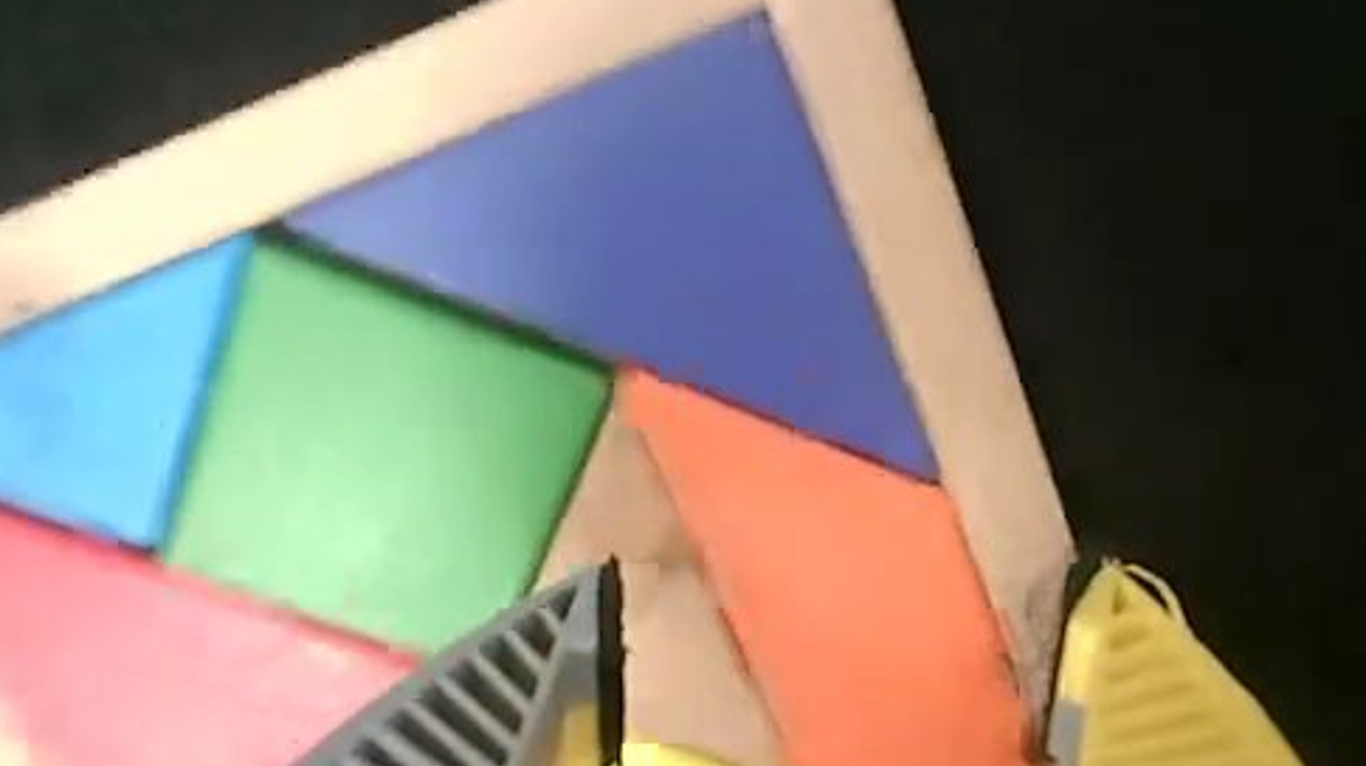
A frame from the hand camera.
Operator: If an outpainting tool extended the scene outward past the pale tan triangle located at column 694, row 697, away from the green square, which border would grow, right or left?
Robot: Right
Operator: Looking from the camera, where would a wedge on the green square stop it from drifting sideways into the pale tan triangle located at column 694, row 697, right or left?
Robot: Right
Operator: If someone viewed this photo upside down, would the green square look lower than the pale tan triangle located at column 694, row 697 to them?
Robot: Yes
